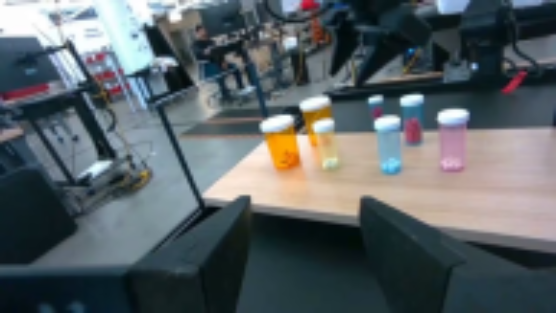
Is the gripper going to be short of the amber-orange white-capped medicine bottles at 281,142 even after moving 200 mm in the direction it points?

yes

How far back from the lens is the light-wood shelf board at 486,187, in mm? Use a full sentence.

Judging by eye, the light-wood shelf board at 486,187 is 259 mm from the camera.

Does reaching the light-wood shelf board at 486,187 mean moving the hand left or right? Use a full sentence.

The lateral correction needed for the light-wood shelf board at 486,187 is to the right.

